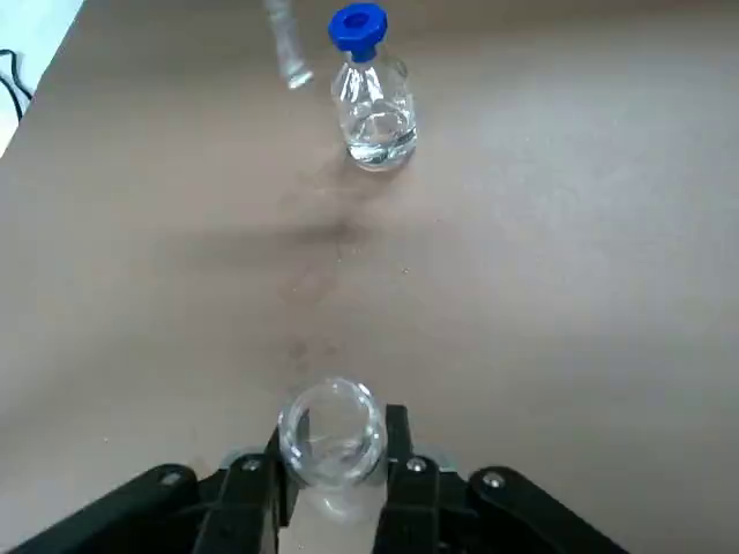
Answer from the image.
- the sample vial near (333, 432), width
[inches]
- 1 in.
